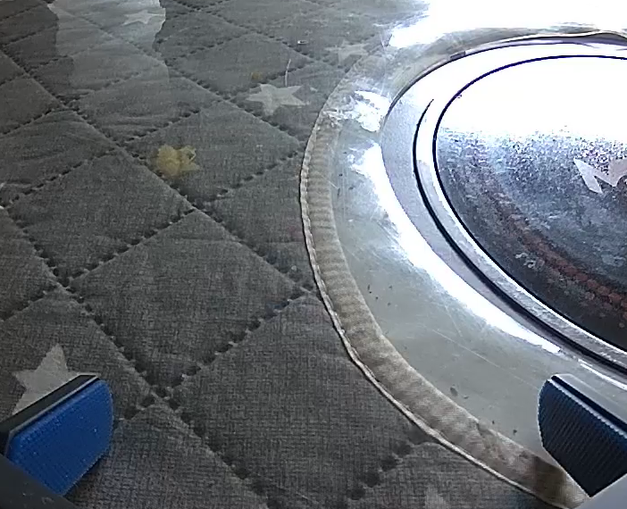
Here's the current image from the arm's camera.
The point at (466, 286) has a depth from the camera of 20.2 cm.
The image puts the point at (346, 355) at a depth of 18.0 cm.
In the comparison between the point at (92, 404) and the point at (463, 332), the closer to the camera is the point at (92, 404).
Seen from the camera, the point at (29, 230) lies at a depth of 22.3 cm.
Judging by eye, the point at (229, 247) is 21.5 cm from the camera.
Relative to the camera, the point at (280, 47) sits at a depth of 33.6 cm.
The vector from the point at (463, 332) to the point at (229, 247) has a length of 7.9 cm.
